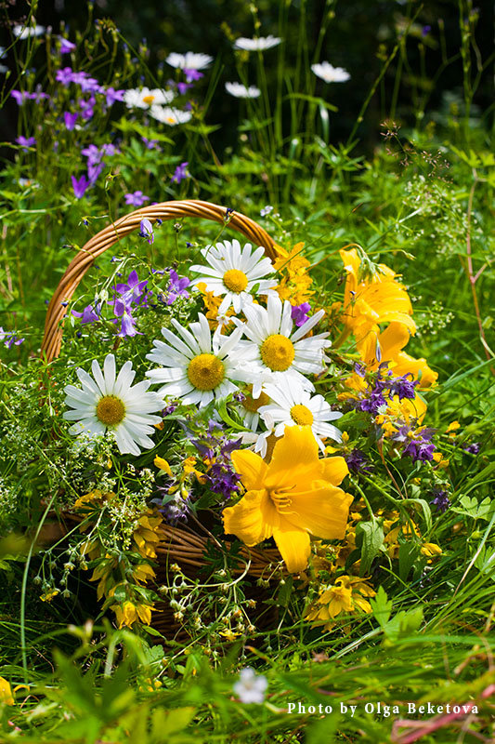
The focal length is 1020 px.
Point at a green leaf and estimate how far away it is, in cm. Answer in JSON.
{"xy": [369, 542], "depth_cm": 78.5}
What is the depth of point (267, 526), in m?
0.770
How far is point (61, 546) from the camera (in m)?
0.830
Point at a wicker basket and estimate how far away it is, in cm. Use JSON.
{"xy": [52, 338], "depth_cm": 84.6}
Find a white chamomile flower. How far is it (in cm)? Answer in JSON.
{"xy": [113, 405], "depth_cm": 79.2}
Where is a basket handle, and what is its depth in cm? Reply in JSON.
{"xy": [121, 232], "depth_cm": 85.6}
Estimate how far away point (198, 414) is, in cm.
77.7
